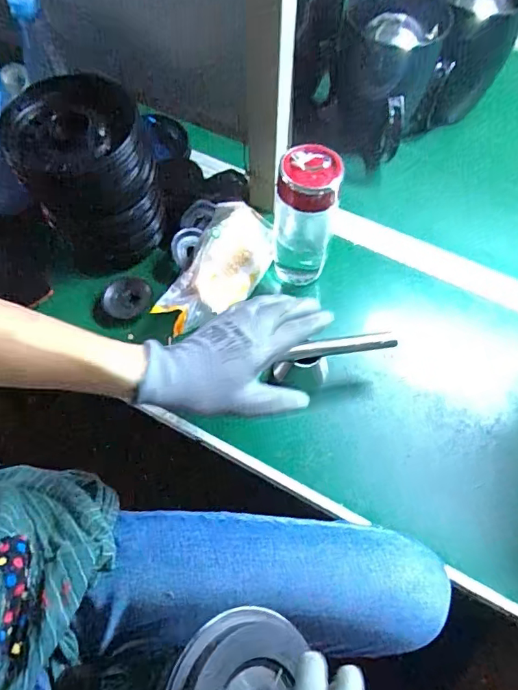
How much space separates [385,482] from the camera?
54.2 cm

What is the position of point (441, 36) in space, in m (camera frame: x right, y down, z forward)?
(0.242, -0.410, 0.671)

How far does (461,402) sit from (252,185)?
0.39m

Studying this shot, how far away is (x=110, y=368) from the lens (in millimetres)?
404

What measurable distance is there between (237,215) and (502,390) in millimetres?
385

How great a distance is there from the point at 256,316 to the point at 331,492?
21.4cm

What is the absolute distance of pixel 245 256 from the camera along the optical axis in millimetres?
633

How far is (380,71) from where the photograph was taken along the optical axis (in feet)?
2.29

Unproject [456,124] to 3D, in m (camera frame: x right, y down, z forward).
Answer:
(0.314, -0.352, 0.804)

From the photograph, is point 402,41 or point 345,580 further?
point 402,41

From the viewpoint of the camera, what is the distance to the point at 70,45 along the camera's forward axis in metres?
0.62

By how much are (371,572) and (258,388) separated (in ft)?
0.58

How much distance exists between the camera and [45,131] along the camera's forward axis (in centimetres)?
54.6

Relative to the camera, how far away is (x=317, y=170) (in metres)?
0.52

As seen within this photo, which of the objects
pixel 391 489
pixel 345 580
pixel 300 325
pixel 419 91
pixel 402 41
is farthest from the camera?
pixel 419 91

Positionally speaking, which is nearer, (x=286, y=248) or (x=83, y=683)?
(x=83, y=683)

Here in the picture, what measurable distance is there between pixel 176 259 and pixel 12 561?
39.2cm

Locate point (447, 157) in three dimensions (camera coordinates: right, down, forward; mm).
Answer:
(282, -280, 756)

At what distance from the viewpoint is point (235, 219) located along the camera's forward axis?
63.2cm

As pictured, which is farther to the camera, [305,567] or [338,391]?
[338,391]

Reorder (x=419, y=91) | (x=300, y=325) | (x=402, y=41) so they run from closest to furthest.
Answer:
(x=300, y=325) < (x=402, y=41) < (x=419, y=91)

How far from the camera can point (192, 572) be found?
419 mm

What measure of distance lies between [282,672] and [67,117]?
0.54m
